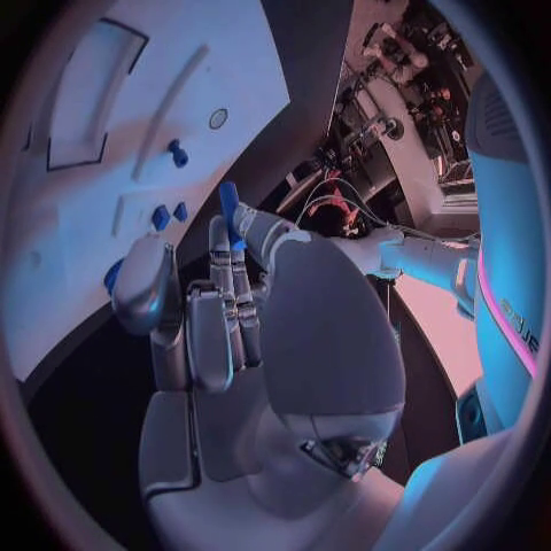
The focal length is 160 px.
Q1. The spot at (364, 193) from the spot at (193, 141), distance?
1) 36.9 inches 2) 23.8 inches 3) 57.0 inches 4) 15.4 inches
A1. 3

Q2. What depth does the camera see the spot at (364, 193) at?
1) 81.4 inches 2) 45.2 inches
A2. 2

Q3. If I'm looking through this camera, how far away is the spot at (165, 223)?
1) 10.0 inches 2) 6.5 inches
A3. 2

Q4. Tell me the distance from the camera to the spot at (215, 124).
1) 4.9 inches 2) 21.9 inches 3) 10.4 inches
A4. 1

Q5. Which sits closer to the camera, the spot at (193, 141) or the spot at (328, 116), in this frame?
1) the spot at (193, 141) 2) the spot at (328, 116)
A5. 1

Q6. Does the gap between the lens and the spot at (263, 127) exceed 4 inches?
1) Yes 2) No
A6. 1

